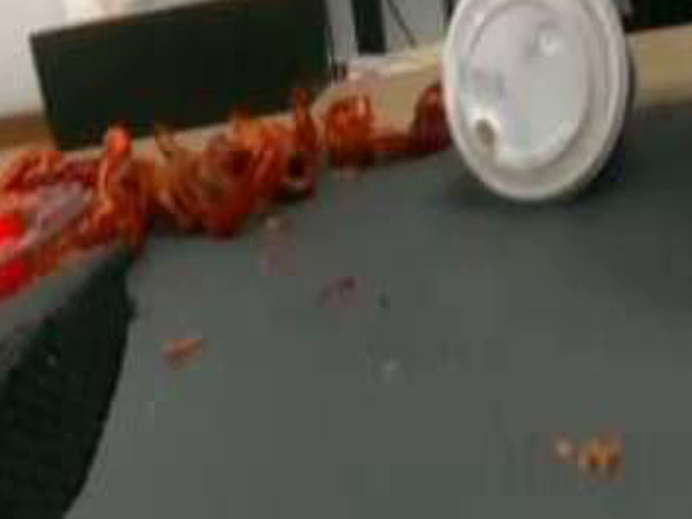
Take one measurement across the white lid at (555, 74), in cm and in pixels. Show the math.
Real size ≈ 9.0 cm
Edge pixels: (444, 74), (630, 74)
Apparent size = 630 - 444 = 186 px
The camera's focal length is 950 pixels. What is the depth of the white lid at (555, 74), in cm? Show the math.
Distance = focal length * real size / apparent size = 950 * 9.0 / 186 = 46.0 cm
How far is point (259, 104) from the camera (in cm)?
78.4
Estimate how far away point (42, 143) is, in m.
0.89
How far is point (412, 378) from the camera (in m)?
0.33
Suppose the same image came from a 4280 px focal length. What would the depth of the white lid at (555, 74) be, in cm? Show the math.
Distance = focal length * real size / apparent size = 4280 * 9.0 / 186 = 207.1 cm
